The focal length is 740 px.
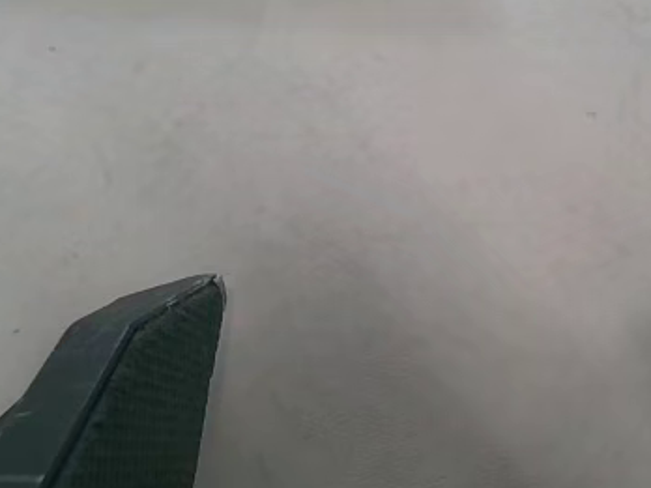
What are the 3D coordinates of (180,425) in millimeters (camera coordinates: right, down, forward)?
(-16, 20, 83)

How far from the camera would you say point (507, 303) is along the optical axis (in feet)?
0.36

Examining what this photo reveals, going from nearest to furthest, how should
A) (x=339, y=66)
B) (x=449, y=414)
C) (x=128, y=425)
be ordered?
(x=128, y=425) < (x=449, y=414) < (x=339, y=66)

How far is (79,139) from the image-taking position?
13.0 centimetres

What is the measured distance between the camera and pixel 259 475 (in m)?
0.10

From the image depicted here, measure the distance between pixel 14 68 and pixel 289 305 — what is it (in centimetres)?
7.0

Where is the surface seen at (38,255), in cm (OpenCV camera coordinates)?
(-4.3, 0.2, 11.8)

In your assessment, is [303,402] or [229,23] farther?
[229,23]

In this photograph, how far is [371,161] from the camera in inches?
4.94

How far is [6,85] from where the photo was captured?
0.14 metres

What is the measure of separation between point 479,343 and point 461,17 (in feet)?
0.23

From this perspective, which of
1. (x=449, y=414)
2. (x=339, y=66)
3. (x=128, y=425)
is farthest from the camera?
(x=339, y=66)

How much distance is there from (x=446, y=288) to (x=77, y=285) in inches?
2.16

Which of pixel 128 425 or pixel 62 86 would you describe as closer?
pixel 128 425

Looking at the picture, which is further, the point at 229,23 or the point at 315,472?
the point at 229,23

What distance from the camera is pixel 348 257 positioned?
0.12 m

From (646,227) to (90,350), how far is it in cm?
8.7

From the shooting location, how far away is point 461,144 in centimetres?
12.7

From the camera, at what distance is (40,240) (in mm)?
119

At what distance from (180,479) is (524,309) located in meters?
0.06

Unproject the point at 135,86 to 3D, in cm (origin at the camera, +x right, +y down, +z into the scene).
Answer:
(-3.3, -2.8, 13.6)

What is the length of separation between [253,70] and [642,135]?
0.07 meters

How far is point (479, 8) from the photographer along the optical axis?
0.479ft
